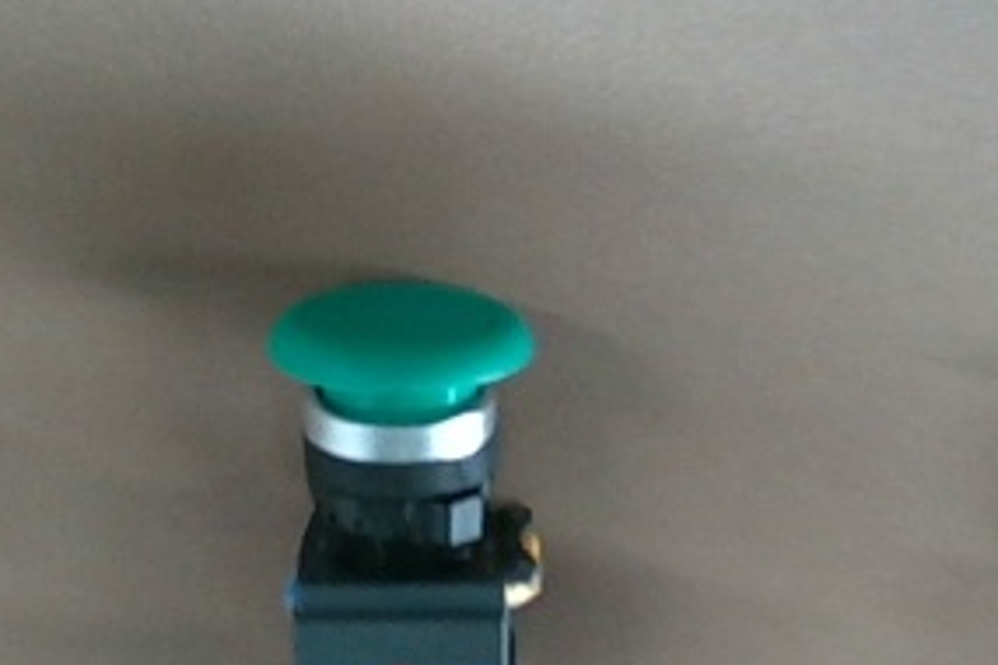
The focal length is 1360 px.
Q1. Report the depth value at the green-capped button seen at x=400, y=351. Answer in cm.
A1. ~19.4 cm.

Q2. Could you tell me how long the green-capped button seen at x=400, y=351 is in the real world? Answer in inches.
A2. ~1.5 in.

